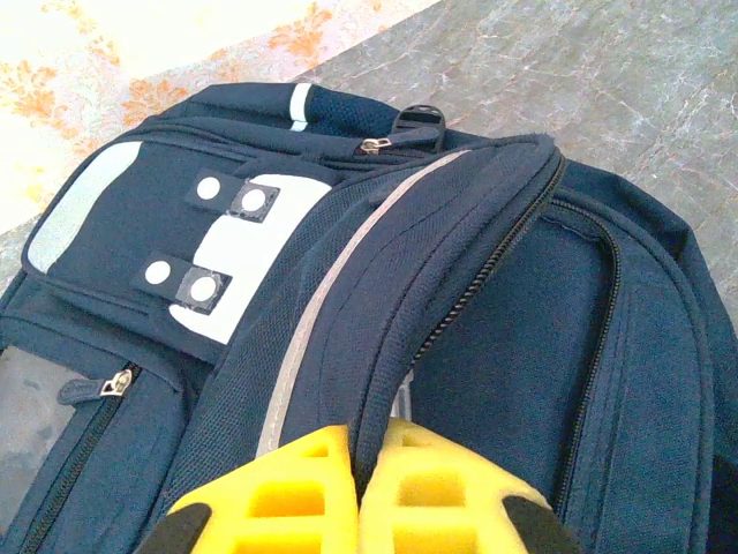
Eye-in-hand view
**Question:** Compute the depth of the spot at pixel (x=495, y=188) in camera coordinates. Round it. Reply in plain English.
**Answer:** Roughly 5 inches from the viewpoint.

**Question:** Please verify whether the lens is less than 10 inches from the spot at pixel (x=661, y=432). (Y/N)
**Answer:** Y

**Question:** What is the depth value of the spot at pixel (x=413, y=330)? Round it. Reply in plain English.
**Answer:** Approximately 4 inches.

